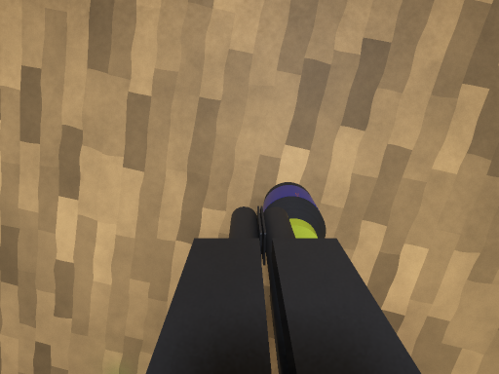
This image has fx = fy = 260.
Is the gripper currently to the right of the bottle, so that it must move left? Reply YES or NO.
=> NO
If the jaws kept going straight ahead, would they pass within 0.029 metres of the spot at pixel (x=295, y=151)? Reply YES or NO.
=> NO
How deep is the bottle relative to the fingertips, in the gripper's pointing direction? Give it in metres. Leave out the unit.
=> 0.033
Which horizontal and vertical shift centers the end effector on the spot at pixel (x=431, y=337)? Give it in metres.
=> right: 0.179, down: 0.169
